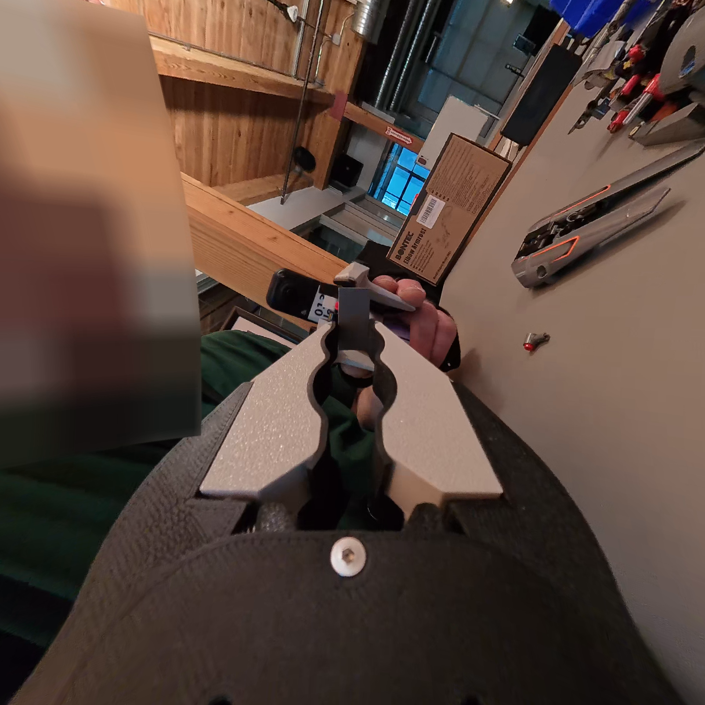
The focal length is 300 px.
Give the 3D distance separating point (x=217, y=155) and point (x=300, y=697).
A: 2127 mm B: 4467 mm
B
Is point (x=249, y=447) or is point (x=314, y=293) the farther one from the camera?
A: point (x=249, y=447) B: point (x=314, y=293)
B
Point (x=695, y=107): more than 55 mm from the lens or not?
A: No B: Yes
B
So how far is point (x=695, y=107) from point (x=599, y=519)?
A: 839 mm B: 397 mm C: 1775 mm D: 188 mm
D
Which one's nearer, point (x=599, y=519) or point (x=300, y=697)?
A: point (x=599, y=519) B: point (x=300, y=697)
B
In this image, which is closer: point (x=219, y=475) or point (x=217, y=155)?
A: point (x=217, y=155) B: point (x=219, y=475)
B
